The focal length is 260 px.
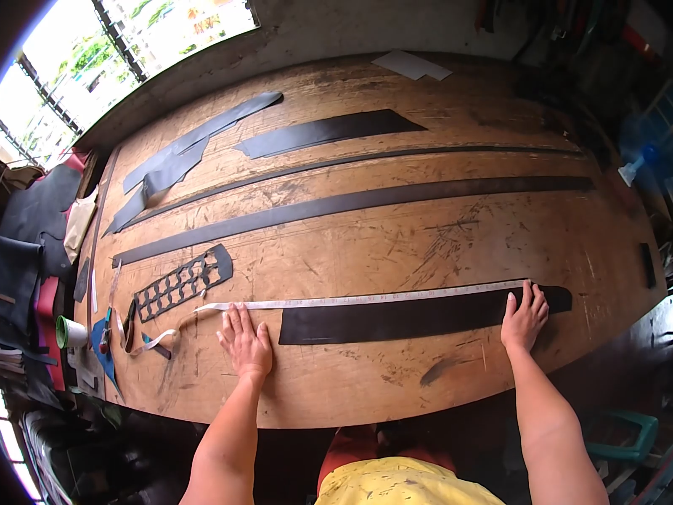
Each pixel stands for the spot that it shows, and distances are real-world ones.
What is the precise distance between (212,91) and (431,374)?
4.086 ft

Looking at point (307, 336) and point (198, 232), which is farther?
point (198, 232)

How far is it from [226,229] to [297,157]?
26.8cm

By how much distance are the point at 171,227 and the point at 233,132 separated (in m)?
0.36

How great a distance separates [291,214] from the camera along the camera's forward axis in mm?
612

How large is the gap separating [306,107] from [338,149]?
23.4 centimetres

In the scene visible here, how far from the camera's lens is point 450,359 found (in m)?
0.46

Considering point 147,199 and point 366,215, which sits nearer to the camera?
point 366,215

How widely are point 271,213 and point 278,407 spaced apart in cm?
45.1

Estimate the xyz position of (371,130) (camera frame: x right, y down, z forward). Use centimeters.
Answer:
(9.3, -34.5, 66.5)

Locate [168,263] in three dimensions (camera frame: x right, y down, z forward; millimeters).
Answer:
(-473, 25, 616)

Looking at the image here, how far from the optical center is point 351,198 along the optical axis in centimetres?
60.8

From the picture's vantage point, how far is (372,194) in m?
0.61

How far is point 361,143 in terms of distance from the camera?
65.2 cm

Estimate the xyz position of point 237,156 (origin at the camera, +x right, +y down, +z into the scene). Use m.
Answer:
(-0.298, -0.290, 0.700)

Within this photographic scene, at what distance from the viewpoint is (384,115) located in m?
0.68

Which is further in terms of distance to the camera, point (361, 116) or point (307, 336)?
point (361, 116)

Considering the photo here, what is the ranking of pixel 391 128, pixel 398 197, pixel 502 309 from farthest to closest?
pixel 391 128
pixel 398 197
pixel 502 309

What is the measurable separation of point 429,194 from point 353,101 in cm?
39.6

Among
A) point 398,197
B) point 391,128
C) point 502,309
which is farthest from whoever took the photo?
point 391,128

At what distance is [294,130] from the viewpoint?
0.70 m

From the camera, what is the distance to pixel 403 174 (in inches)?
23.96

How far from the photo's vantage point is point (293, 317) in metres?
0.53
